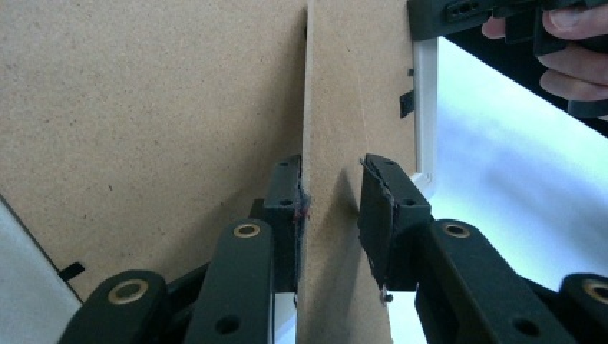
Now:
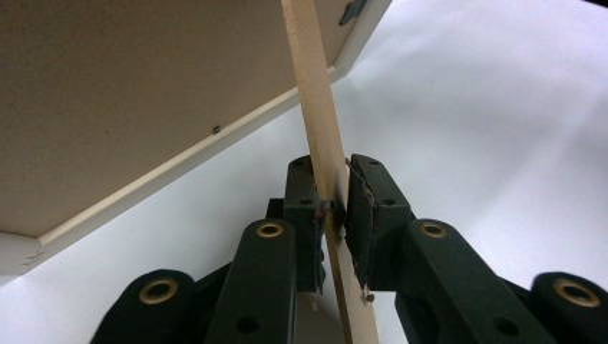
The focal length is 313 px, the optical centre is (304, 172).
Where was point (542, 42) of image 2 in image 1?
[465, 93]
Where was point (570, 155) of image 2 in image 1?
[481, 182]
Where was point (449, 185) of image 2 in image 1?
hidden
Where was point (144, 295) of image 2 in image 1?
on the gripper
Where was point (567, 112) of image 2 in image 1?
[480, 150]
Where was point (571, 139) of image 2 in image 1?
[482, 171]
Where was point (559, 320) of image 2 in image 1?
on the gripper
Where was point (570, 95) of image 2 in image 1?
[482, 137]
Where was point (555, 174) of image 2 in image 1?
[472, 196]
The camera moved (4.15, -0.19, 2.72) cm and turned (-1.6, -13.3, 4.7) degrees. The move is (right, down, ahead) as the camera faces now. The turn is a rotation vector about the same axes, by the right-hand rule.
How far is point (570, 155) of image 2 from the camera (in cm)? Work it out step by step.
Same point in image 1: (481, 182)
Lens distortion: small
Without the rotation = (481, 182) rotated by (1.6, 13.3, -4.7) degrees = (594, 154)
Shift in x = 594 - 570 = 24 px
Pixels from centre = 594 - 304 = 290 px
Depth = (focal length * move right - pixels from centre * move ahead) / shift = (313 * 4.15 - 290 * 2.72) / 24 = (1298.95 - 788.8) / 24 = 510.15 / 24 = 21.3 cm
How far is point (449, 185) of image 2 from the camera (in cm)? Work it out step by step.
Same point in image 1: hidden, so can't triangulate
Depth ~ 20.0 cm
